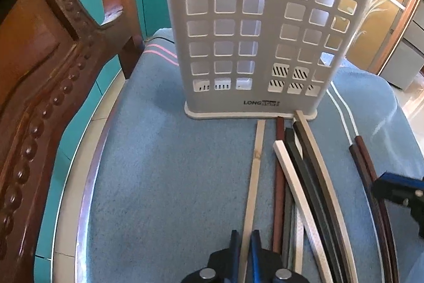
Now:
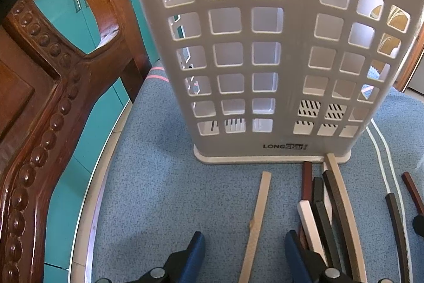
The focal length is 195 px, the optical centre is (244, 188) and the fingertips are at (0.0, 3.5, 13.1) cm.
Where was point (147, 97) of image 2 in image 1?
[145, 67]
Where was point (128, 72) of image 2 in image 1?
[126, 49]
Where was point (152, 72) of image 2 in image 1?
[148, 48]
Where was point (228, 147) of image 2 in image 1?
[215, 103]
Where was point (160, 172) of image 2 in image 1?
[155, 126]
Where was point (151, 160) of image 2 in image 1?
[148, 116]
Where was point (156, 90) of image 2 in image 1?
[152, 61]
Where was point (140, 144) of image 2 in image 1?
[139, 102]
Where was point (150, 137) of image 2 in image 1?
[148, 97]
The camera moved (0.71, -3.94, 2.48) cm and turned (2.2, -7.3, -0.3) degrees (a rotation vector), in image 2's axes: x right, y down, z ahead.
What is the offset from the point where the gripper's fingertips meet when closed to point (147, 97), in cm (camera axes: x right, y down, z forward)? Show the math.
Same point in image 1: (145, 67)
Lens distortion: too large to triangulate
Depth ≈ 16.3 cm
Right of the camera ≈ -9.7 cm
Down from the camera ≈ -9.1 cm
Offset = (right, down, depth) − fingertips = (-9.7, -9.1, 16.3) − (0.0, 3.5, 13.1) = (-9.7, -12.6, 3.2) cm
Between the fingers? no
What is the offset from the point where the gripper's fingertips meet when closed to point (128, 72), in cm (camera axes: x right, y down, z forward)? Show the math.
Same point in image 1: (126, 49)
Lens distortion: too large to triangulate
Depth ≈ 18.4 cm
Right of the camera ≈ -14.7 cm
Down from the camera ≈ -14.9 cm
Offset = (right, down, depth) − fingertips = (-14.7, -14.9, 18.4) − (0.0, 3.5, 13.1) = (-14.7, -18.4, 5.3) cm
Between the fingers? no
